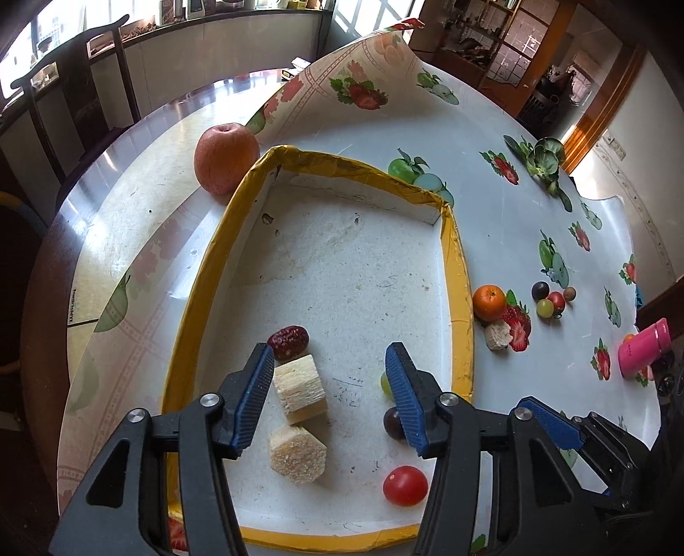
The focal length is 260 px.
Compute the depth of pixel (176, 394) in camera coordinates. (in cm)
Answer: about 12.0cm
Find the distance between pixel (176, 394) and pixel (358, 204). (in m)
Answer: about 0.229m
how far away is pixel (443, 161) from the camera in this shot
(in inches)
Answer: about 12.1in
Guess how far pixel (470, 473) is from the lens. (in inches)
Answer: about 1.8in
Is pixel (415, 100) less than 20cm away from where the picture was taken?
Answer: nope
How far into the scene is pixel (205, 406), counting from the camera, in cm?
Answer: about 7.1cm
